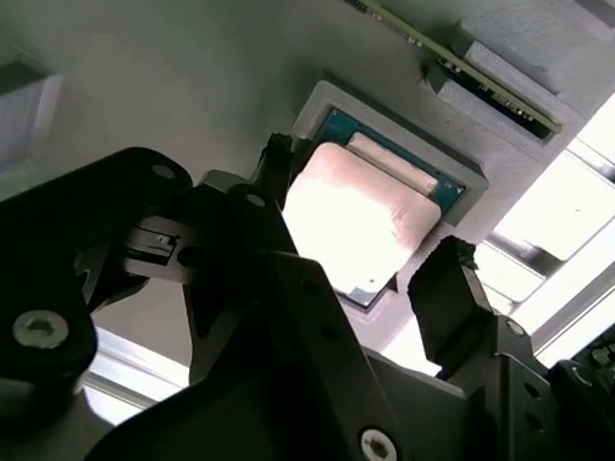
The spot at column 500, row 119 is three centimetres above the work surface.
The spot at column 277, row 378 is nine centimetres above the work surface.
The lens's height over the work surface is fifteen centimetres.
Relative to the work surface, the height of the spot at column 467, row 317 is five centimetres.
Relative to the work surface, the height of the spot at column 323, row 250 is two centimetres.
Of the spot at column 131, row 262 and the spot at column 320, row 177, the spot at column 320, row 177 is lower.
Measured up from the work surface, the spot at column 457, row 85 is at three centimetres.
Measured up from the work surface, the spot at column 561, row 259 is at zero centimetres.
